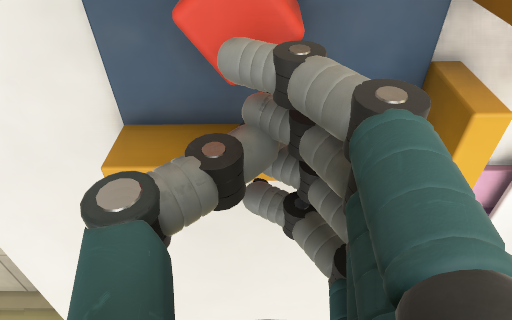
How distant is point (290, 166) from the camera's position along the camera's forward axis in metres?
0.135

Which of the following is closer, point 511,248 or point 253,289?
point 511,248

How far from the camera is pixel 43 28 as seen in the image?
0.199 metres

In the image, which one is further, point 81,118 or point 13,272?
point 13,272

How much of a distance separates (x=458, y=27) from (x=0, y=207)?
38.4 cm

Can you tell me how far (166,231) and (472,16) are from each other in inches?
7.85

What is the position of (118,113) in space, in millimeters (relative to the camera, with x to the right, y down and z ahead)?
(-96, -33, 237)

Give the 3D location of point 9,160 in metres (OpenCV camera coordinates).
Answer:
(-0.196, 0.000, 0.269)

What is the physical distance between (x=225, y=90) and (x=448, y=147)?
0.441 ft

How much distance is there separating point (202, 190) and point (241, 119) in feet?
0.422

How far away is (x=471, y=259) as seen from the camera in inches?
1.81

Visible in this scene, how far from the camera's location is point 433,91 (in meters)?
0.201

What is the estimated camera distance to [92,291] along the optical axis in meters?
0.077

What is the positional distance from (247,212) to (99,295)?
0.230 meters

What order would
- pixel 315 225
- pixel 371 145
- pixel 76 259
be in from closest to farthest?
1. pixel 371 145
2. pixel 315 225
3. pixel 76 259

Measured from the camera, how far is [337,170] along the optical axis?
0.100m

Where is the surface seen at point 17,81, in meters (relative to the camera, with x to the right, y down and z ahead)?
(-0.157, -0.052, 0.223)

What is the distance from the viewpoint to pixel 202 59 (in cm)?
20.4

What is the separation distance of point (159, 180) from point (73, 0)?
145mm

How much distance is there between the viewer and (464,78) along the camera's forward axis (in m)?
0.188

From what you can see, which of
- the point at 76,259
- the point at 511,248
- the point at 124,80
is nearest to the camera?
the point at 124,80

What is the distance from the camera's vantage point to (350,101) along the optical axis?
82 millimetres

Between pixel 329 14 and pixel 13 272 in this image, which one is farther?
pixel 13 272
